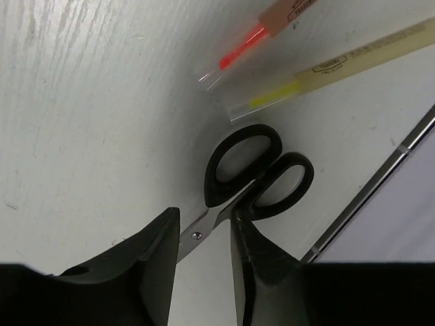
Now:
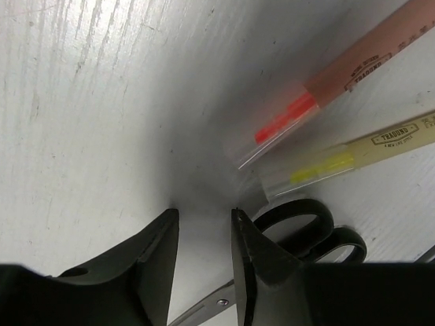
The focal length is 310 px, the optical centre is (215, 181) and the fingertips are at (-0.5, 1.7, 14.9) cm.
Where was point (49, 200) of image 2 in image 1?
[37, 127]
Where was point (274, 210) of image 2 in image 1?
[235, 133]
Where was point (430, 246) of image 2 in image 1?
[367, 180]
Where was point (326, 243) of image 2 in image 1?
[279, 165]
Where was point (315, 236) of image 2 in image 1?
[269, 157]
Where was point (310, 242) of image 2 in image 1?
[265, 163]
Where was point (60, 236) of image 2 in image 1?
[45, 164]
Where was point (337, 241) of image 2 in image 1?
[288, 162]
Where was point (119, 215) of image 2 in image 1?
[101, 143]
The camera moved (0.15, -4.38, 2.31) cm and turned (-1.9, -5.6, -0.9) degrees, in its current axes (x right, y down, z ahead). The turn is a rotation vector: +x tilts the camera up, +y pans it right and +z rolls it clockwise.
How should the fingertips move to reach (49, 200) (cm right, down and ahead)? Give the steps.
Same point in image 1: (37, 127)
Lens distortion: small
With the camera's turn undone = (37, 127) rotated by (1.9, 5.6, 0.9) degrees = (75, 117)
Disparity in y = 117 - 200 = -83 px
Pixels from centre = 117 - 181 = -64 px
Depth = (focal length * move down - pixels from centre * move ahead) / disparity = (310 * (-4.38) - (-64) * 2.31) / (-83) = (-1357.8 - (-147.84)) / (-83) = -1209.96 / (-83) = 14.6 cm
Right of the camera = (x - centre x) * depth / focal length = (49 - 215) * 14.6 / 310 = -7.8 cm
Down from the camera = (y - centre y) * depth / focal length = (200 - 181) * 14.6 / 310 = 0.9 cm
From the fingertips = (right, down, depth) - fingertips = (-7.8, 0.9, 14.6) - (-0.5, 1.7, 14.9) = (-7.3, -0.8, -0.3) cm
Between the fingers? no
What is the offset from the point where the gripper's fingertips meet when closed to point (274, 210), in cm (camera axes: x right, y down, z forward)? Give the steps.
Same point in image 1: (235, 133)
Lens distortion: small
With the camera's turn undone = (235, 133) rotated by (1.9, 5.6, 0.9) degrees = (267, 122)
Disparity in y = 122 - 210 = -88 px
Pixels from centre = 122 - 181 = -59 px
Depth = (focal length * move down - pixels from centre * move ahead) / disparity = (310 * (-4.38) - (-59) * 2.31) / (-88) = (-1357.8 - (-136.29)) / (-88) = -1221.51 / (-88) = 13.9 cm
Right of the camera = (x - centre x) * depth / focal length = (274 - 215) * 13.9 / 310 = 2.6 cm
Down from the camera = (y - centre y) * depth / focal length = (210 - 181) * 13.9 / 310 = 1.3 cm
From the fingertips = (right, down, depth) - fingertips = (2.6, 1.3, 13.9) - (-0.5, 1.7, 14.9) = (3.1, -0.4, -1.0) cm
Between the fingers? maybe
